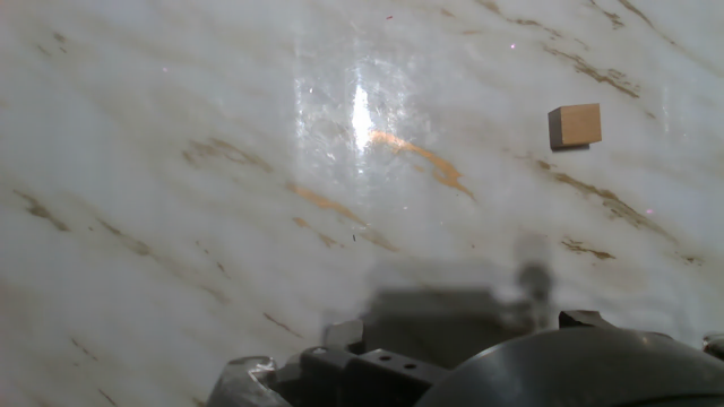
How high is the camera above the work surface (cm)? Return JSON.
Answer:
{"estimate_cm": 42.6}
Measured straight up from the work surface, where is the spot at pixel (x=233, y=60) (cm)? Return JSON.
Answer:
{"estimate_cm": 0.0}
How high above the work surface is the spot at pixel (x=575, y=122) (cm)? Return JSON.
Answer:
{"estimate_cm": 3.0}
